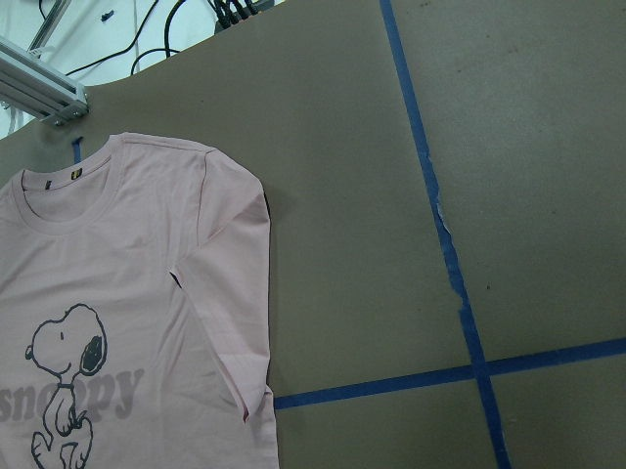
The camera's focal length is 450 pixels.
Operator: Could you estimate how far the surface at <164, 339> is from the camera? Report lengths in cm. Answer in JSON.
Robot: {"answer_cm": 44.6}
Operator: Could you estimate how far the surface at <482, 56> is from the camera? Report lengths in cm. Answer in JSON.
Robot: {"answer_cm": 38.8}
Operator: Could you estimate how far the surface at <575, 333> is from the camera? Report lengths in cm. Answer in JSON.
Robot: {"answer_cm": 31.5}
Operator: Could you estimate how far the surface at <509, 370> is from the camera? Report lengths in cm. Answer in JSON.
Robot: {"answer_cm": 32.6}
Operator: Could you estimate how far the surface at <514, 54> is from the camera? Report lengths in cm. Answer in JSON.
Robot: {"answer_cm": 37.8}
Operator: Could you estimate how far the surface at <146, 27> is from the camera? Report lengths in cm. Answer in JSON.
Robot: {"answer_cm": 72.8}
